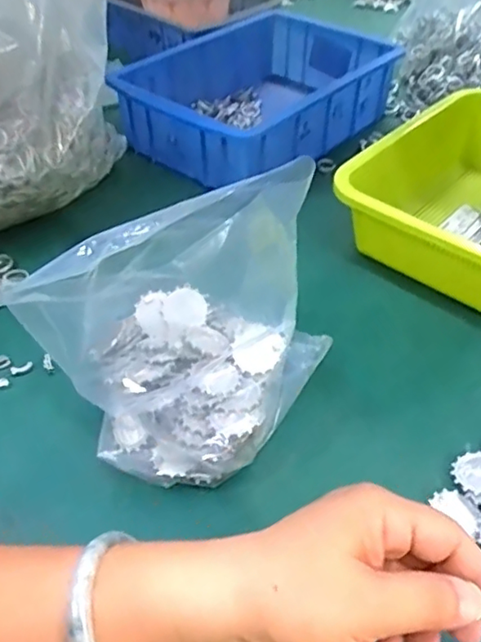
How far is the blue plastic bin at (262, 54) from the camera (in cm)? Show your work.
Endpoints: (128, 142), (401, 48)
Real size ≈ 34.2 cm
Apparent size = sqrt((401 - 128)^2 + (142 - 48)^2) = 289 px
Focal length ≈ 590 px
Depth = focal length * real size / apparent size = 590 * 34.2 / 289 = 69.8 cm
